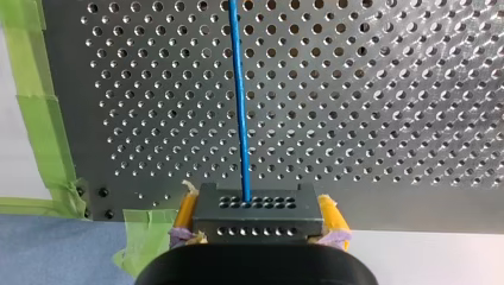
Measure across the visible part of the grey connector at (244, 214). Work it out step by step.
Real size ≈ 4.0 cm
Edges: (194, 214), (320, 215)
Size in pixels = √((320 − 194)² + (215 − 214)²) = 126 px
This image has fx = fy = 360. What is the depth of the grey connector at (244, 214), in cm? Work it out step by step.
Depth = focal length × real size / size in pixels = 360 × 4.0 / 126 = 11.4 cm
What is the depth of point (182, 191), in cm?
40.4
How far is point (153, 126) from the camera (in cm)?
37.0
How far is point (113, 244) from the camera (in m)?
0.501
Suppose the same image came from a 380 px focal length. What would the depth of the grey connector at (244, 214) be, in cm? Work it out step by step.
Depth = focal length × real size / size in pixels = 380 × 4.0 / 126 = 12.1 cm
